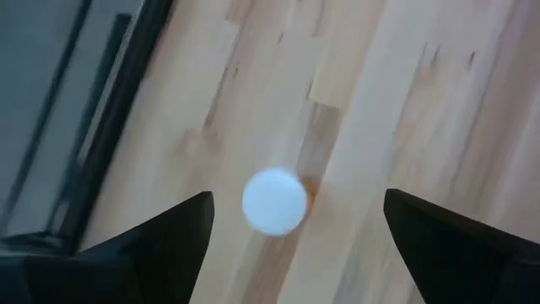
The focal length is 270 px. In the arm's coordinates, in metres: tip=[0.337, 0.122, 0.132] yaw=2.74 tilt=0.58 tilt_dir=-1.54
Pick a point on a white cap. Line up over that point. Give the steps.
White cap: pixel (274, 199)
Spot straight below the gripper: (325, 202)
Gap right in the picture ≈ -0.029 m
Gap up in the picture ≈ 0.002 m
Picture right, in the arm's axes = (cos(yaw), sin(yaw)) = (cos(2.74), sin(2.74)) = (-0.920, 0.391)
Picture up, in the arm's axes = (-sin(yaw), cos(yaw)) = (-0.391, -0.920)
Move = gap right · picture right + gap up · picture up = -0.029 · (-0.920, 0.391) + 0.002 · (-0.391, -0.920) = (0.026, -0.013) m
New position = tip + move = (0.337, 0.122) + (0.026, -0.013) = (0.363, 0.109) m
Length of the move = √(0.026² + (-0.013)²) = 0.029 m
Lined up to begin with (within 0.02 m)? 0.029 ≥ 0.02, so no
